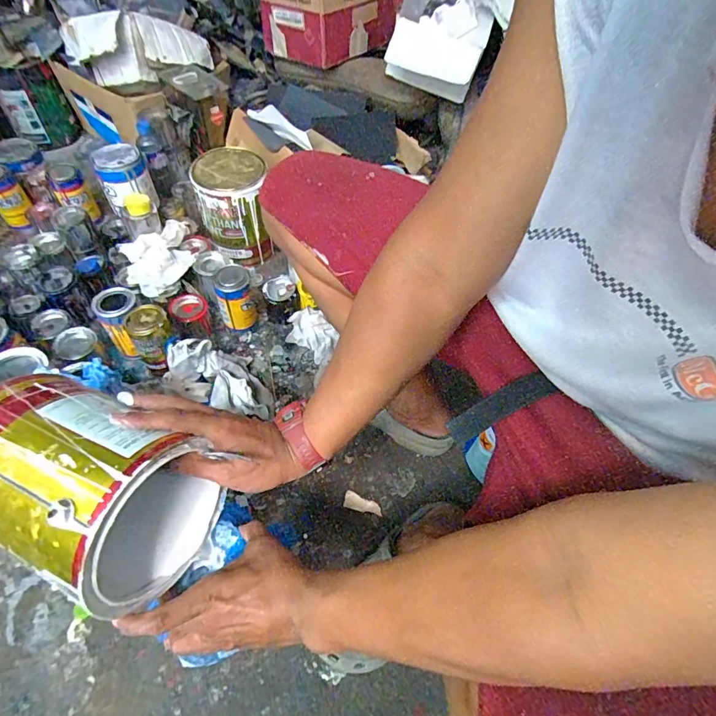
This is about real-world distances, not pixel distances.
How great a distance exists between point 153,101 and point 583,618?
1329 mm

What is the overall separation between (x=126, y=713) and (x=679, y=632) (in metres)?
0.67

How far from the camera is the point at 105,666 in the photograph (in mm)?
584

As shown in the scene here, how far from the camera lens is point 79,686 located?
1.873 feet

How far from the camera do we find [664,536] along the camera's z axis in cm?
19.5

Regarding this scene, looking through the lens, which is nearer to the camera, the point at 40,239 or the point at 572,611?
the point at 572,611

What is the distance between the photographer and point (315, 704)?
57.7cm

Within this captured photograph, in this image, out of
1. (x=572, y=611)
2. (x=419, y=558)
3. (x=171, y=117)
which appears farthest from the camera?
(x=171, y=117)

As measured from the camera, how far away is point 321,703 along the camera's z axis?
578 mm

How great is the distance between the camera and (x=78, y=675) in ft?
1.89

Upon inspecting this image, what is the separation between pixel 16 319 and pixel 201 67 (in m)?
0.77

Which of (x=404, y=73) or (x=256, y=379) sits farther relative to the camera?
(x=404, y=73)

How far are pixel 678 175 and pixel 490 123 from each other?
0.11 m

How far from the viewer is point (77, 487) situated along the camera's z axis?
0.33 m

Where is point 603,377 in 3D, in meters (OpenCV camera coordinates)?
(0.173, 0.014, 0.298)

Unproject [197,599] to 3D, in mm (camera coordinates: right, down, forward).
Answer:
(-142, 214, 375)

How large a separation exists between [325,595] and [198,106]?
1.10 m

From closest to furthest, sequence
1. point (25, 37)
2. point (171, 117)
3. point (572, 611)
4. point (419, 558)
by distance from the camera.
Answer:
point (572, 611)
point (419, 558)
point (171, 117)
point (25, 37)

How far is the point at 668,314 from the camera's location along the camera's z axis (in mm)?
274

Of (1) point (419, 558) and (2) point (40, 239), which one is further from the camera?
(2) point (40, 239)

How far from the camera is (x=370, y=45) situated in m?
1.21

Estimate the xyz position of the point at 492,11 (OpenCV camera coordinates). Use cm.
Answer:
(32.6, -83.8, 102.4)

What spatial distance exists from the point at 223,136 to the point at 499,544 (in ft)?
3.77
